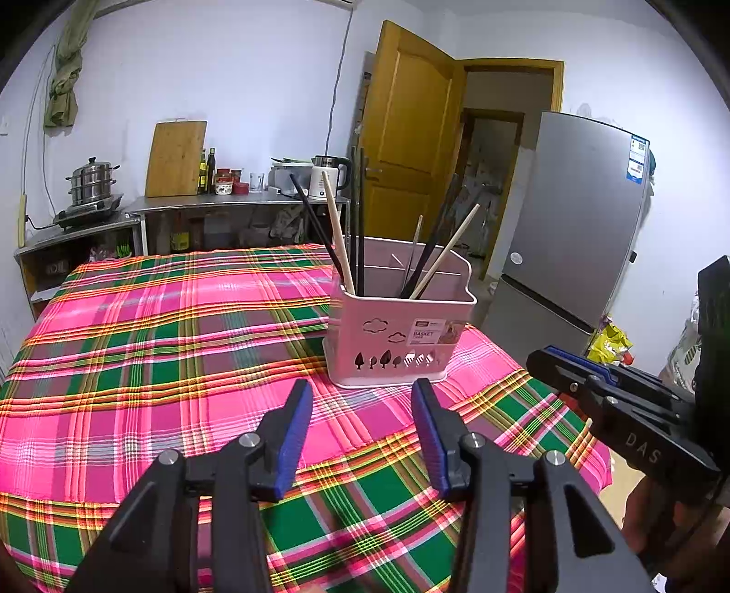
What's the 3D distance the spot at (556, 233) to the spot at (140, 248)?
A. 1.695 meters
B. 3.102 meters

A. 1.695 meters

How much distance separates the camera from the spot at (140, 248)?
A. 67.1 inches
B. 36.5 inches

B. 36.5 inches

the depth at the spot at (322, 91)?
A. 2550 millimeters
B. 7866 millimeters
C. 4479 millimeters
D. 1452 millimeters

D. 1452 millimeters

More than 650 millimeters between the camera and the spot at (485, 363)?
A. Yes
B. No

B. No

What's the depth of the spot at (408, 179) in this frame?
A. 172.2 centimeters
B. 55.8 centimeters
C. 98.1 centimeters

A. 172.2 centimeters

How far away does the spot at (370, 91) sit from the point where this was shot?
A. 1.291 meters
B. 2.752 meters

A. 1.291 meters

